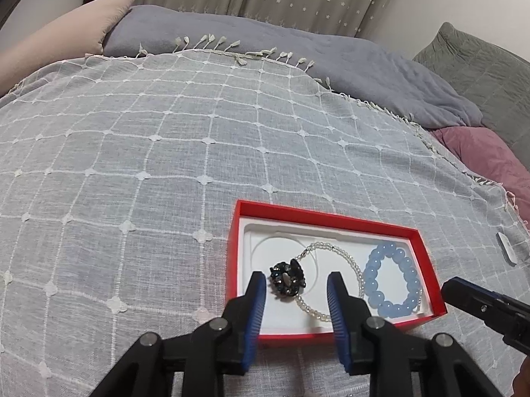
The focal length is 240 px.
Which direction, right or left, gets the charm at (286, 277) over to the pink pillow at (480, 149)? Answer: right
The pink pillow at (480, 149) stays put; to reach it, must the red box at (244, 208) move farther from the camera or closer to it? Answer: farther
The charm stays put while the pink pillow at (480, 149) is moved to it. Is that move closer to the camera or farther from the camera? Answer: closer
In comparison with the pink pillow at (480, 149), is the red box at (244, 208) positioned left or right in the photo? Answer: left
